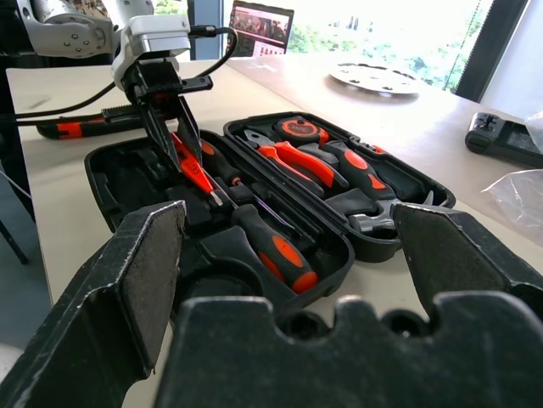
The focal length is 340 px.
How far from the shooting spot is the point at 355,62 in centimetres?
82.8

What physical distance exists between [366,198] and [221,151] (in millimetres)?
151

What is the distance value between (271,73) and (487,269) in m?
0.713

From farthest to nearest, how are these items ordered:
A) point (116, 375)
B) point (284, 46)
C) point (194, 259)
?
point (284, 46) > point (194, 259) > point (116, 375)

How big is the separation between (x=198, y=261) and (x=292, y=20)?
0.913 metres

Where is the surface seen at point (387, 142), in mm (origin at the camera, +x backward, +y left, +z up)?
(-471, -170, 83)

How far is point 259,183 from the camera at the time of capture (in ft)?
0.984

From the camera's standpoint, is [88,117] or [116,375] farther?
[88,117]

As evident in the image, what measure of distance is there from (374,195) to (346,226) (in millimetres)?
66

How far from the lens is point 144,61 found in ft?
0.969

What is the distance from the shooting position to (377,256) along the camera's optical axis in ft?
0.864

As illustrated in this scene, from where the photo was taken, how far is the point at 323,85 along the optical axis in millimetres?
675

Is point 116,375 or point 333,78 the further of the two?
point 333,78

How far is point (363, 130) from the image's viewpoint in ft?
1.635

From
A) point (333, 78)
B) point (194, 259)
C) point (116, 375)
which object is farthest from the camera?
point (333, 78)

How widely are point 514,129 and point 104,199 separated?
0.530 m

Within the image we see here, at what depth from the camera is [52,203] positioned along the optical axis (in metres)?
0.284

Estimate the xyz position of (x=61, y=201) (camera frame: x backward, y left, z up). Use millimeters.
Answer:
(-288, 179, 0)

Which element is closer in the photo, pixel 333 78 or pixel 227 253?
pixel 227 253

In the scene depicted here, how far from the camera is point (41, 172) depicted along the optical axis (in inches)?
12.51

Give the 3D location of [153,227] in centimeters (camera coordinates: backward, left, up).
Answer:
(-7.5, 2.6, -0.6)

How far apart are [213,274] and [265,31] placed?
3.214ft

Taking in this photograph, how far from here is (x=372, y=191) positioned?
30.9cm
